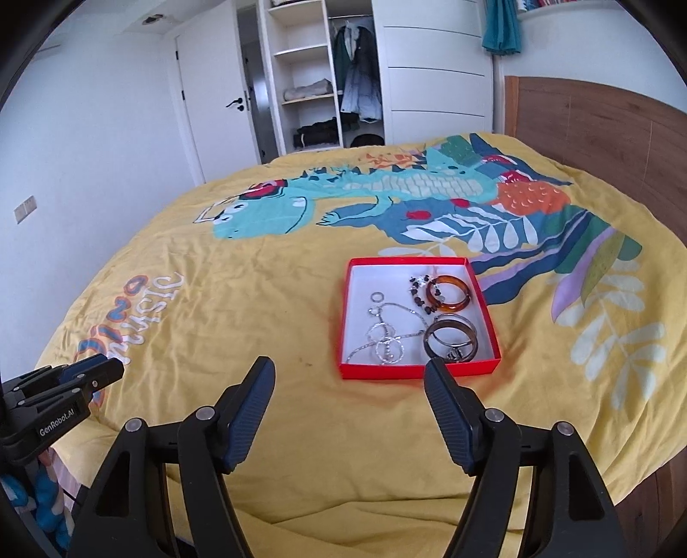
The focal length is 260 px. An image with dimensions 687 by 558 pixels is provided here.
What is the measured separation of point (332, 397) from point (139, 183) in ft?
7.236

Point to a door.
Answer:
[215, 107]

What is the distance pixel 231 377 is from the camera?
0.334 m

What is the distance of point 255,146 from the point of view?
170.6 cm

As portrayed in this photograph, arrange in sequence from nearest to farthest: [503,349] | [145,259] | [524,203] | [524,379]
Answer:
[524,379] < [503,349] < [524,203] < [145,259]

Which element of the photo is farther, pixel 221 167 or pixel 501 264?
pixel 221 167

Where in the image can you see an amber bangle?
(448,293)

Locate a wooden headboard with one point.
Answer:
[601, 129]

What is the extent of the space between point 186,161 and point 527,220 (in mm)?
2712

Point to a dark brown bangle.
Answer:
(451, 339)

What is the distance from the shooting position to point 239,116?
153.7 centimetres

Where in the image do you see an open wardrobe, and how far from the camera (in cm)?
(326, 86), 134.6 cm

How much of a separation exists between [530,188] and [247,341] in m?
0.776

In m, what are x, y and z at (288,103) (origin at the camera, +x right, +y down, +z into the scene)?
(-0.418, -1.299, 1.444)

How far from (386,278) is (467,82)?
160.7 cm

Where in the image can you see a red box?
[419, 369]

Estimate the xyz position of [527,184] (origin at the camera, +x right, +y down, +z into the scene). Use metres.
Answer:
(0.511, -0.312, 0.591)

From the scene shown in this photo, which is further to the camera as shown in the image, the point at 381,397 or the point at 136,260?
the point at 136,260

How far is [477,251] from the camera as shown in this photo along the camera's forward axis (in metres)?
0.476

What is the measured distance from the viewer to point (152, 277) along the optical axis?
0.556 m

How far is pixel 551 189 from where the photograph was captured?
0.507 m

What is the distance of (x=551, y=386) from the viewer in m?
0.256

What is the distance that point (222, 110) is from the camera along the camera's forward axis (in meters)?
1.544
